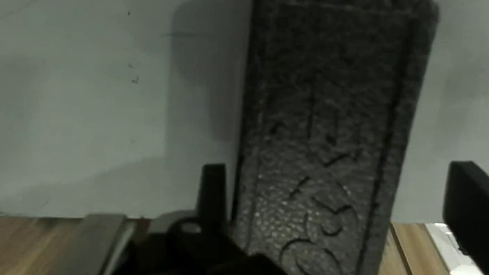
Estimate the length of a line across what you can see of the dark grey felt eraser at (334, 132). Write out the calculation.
Physical size ≈ 4.8 cm
Edges: (243, 111), (405, 149)
Size in the image = √((405 - 243)² + (149 - 111)²) = 166 px
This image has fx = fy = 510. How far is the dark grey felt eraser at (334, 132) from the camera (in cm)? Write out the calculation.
Distance = focal length · physical size / size in the image = 510 · 4.8 / 166 = 14.7 cm
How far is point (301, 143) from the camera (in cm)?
15.1
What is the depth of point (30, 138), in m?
0.191
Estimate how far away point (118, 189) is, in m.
0.194
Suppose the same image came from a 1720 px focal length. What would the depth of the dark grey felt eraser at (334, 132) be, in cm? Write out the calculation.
Distance = focal length · physical size / size in the image = 1720 · 4.8 / 166 = 49.7 cm
